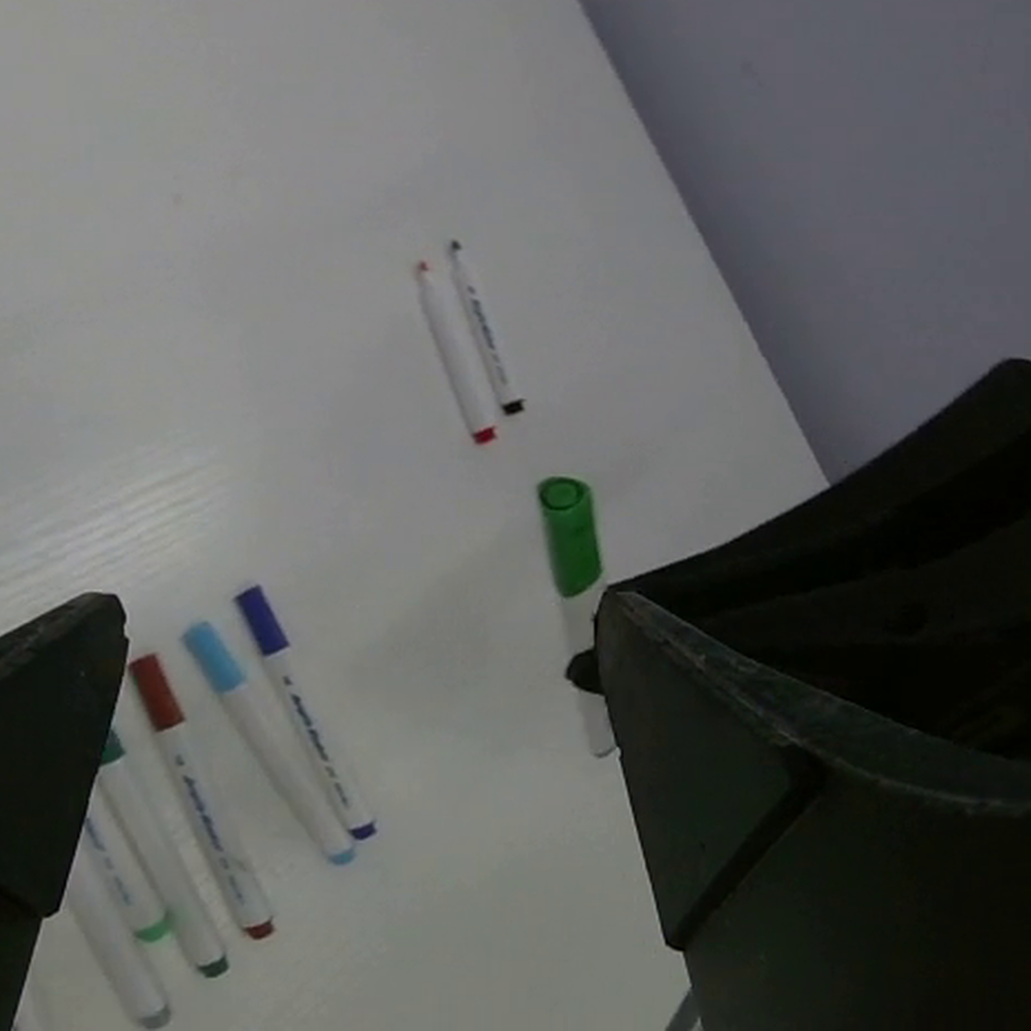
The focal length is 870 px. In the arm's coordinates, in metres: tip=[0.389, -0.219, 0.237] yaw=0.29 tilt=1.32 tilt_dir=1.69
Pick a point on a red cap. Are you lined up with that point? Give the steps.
Red cap: pixel (151, 686)
Where the gripper would land, going straight down: (42, 739)
Offset right in the picture ≈ 0.038 m
Offset up in the picture ≈ 0.023 m
Picture right, in the arm's axes = (cos(yaw), sin(yaw)) = (cos(0.29), sin(0.29)) = (0.958, 0.286)
Picture up, in the arm's axes = (-sin(yaw), cos(yaw)) = (-0.286, 0.958)
Move = offset right × picture right + offset up × picture up = 0.038 × (0.958, 0.286) + 0.023 × (-0.286, 0.958) = (0.030, 0.033) m
Target = tip + move = (0.389, -0.219) + (0.030, 0.033) = (0.419, -0.186) m
Length of the move = √(0.030² + 0.033²) = 0.045 m
Lined up (within 0.02 m)? 0.045 ≥ 0.02, so no
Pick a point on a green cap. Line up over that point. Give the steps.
Green cap: pixel (566, 499)
Where the gripper would land, going straight down: (42, 739)
Offset right in the picture ≈ 0.051 m
Offset up in the picture ≈ 0.030 m
Picture right, in the arm's axes = (cos(yaw), sin(yaw)) = (cos(0.29), sin(0.29)) = (0.958, 0.286)
Picture up, in the arm's axes = (-sin(yaw), cos(yaw)) = (-0.286, 0.958)
Move = offset right × picture right + offset up × picture up = 0.051 × (0.958, 0.286) + 0.030 × (-0.286, 0.958) = (0.040, 0.043) m
Target = tip + move = (0.389, -0.219) + (0.040, 0.043) = (0.429, -0.176) m
Length of the move = √(0.040² + 0.043²) = 0.059 m
Already lined up (within 0.02 m)? 0.059 ≥ 0.02, so no
